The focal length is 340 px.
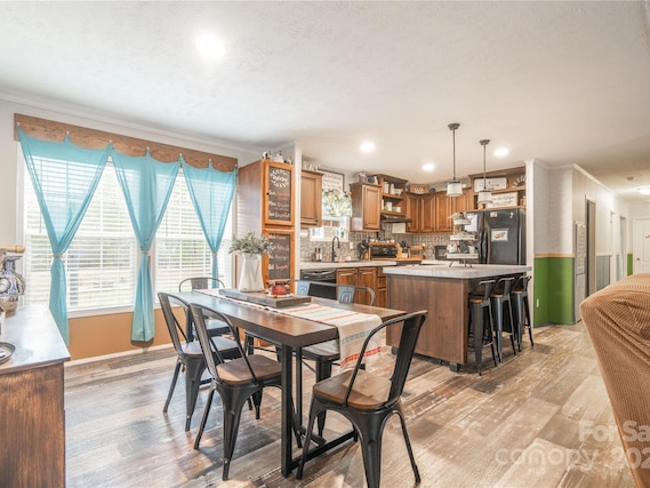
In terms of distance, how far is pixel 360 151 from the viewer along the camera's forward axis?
4.73m

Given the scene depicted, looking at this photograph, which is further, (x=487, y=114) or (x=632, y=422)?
(x=487, y=114)

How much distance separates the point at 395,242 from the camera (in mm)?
6821

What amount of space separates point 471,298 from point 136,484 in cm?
301

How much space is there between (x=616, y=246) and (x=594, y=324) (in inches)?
373

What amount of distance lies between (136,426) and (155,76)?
2.59 m

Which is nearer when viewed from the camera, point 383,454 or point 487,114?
point 383,454

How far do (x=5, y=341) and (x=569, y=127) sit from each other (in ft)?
16.0

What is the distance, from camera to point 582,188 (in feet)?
18.1

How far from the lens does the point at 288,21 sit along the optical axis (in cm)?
204

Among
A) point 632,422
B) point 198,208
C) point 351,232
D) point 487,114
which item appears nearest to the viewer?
point 632,422

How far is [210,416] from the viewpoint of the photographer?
2419 millimetres

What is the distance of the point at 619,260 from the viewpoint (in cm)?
858

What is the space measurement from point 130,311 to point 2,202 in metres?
1.51

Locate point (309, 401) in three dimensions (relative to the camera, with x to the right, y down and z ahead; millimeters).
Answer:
(-119, 1198, 2573)

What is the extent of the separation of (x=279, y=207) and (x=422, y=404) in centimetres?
270

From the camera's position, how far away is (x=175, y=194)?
4.12 metres

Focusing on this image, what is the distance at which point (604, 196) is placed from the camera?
6.96 meters

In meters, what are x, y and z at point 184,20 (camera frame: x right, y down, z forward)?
(-0.84, -1.34, 2.04)

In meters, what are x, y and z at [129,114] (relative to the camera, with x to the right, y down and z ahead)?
(-2.01, -1.33, 3.53)

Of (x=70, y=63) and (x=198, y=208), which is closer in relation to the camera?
(x=70, y=63)

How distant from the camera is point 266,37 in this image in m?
2.19

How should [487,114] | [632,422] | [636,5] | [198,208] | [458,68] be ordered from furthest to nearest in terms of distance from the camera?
[198,208] → [487,114] → [458,68] → [636,5] → [632,422]
